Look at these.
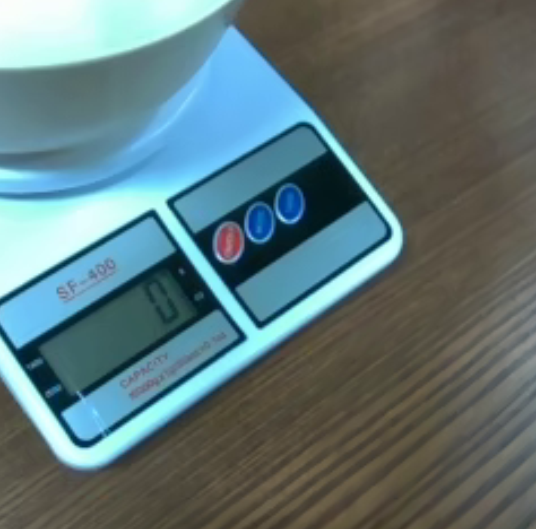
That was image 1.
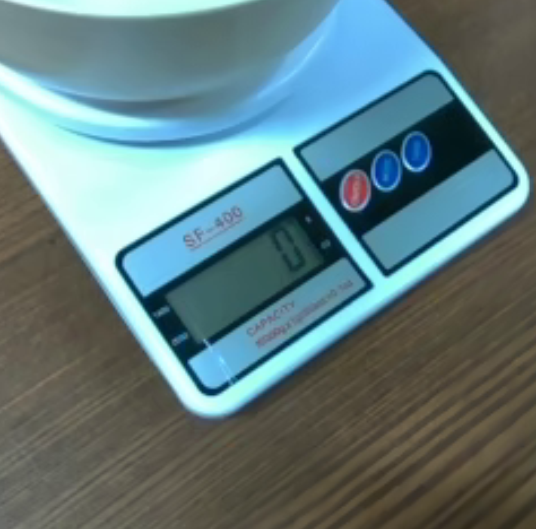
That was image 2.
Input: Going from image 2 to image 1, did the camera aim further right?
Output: yes
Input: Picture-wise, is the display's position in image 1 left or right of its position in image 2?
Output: left
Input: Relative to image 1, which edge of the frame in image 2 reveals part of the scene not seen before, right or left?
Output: left
